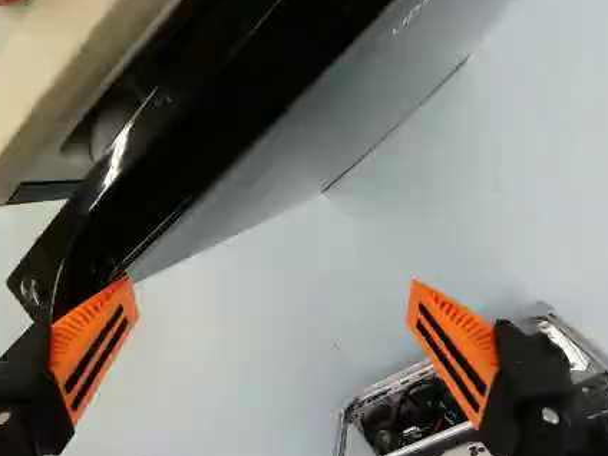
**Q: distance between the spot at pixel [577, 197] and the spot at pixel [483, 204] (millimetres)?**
187 millimetres

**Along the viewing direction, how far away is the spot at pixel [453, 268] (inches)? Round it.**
The camera is 35 inches from the spot at pixel [453, 268].

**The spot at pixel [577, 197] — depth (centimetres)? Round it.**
Around 81 centimetres.

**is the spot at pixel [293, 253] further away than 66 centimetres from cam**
Yes

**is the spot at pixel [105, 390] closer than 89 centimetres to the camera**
No

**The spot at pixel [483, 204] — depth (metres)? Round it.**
I'd estimate 0.85 metres.

